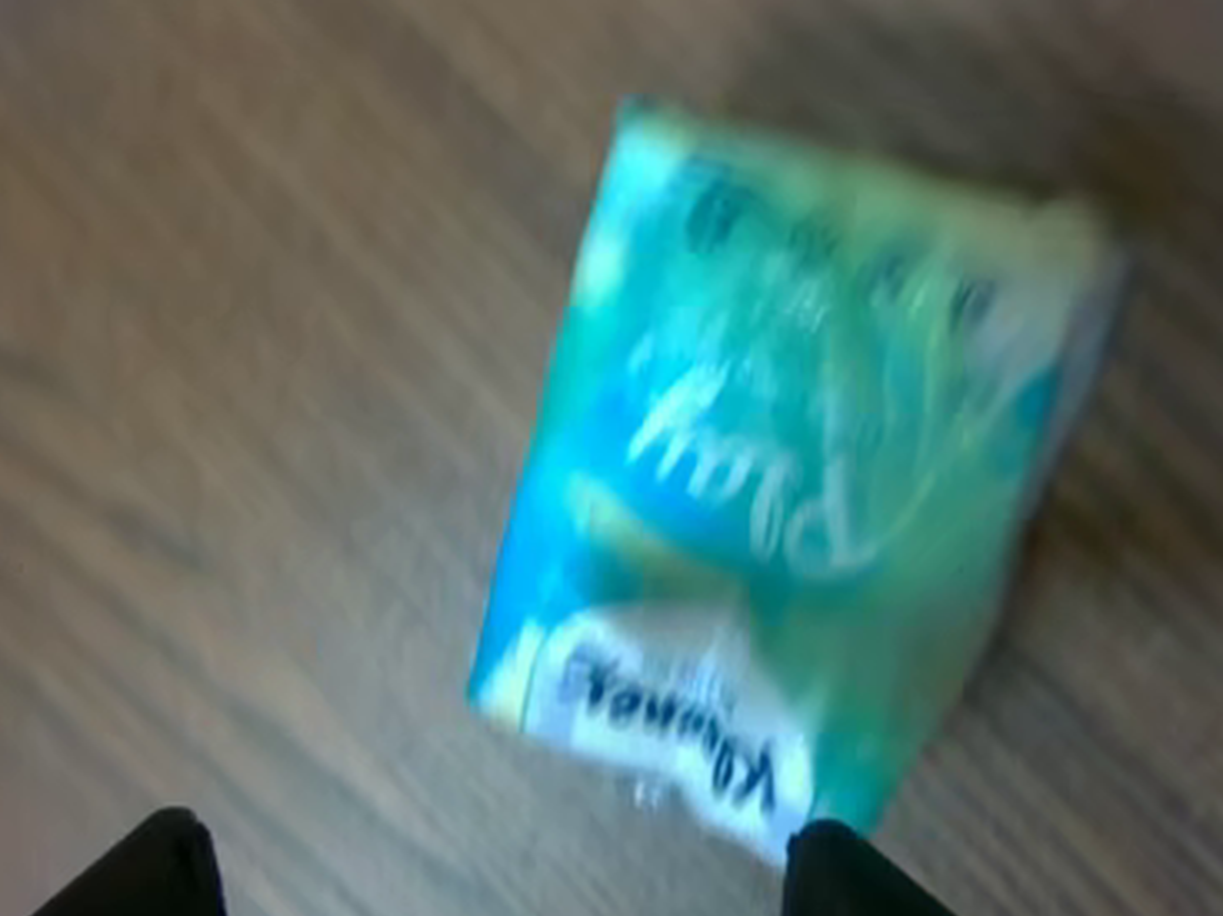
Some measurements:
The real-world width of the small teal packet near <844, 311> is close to 0.050 meters.
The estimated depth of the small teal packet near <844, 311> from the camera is 0.100 meters.
